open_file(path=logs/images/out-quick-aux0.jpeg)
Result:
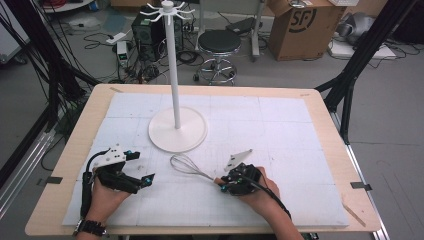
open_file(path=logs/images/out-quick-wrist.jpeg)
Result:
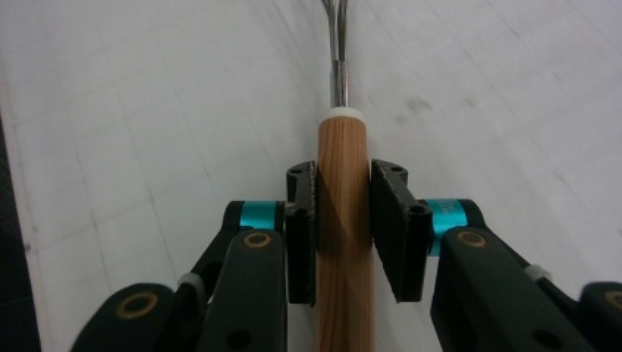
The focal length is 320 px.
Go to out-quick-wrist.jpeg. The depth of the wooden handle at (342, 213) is 8.5 centimeters.
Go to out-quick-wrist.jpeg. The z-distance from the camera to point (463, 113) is 12.6 centimeters.
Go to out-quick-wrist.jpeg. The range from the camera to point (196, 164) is 12.7 centimeters.
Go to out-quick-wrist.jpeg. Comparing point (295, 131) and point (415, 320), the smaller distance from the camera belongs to point (415, 320).
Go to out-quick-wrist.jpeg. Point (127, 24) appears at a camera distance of 15.3 centimeters.
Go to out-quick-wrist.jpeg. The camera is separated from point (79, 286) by 11.6 centimeters.
